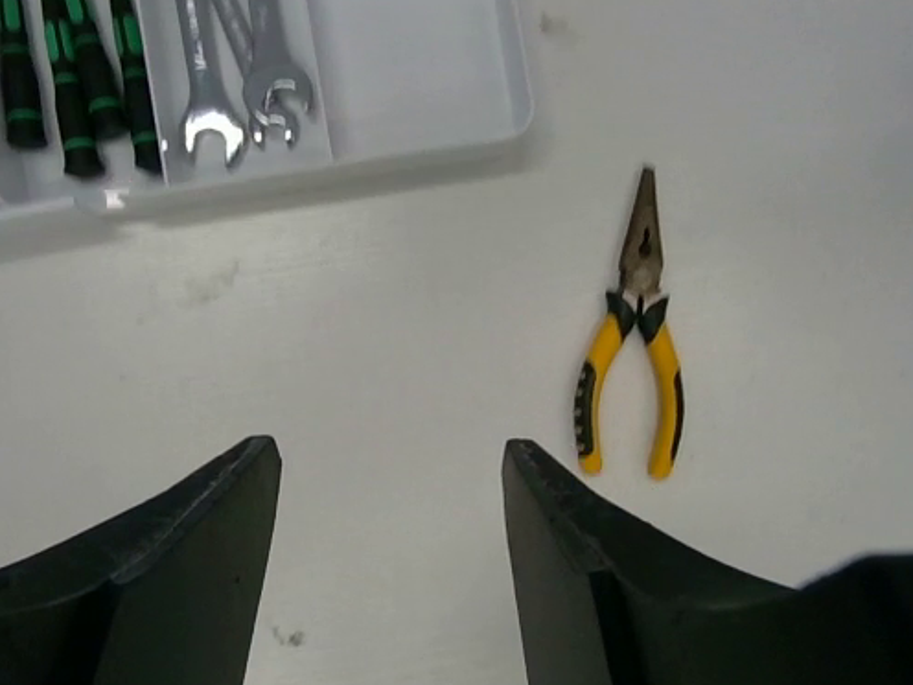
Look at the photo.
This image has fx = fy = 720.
> For the next grasp on the yellow pliers at (637, 304), shift left or shift right?
Right
> For the next grasp on the silver wrench at (208, 111), shift left or shift right?
Left
> Is the white tray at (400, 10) within 3 cm of the gripper's line of approach? (Y/N)
N
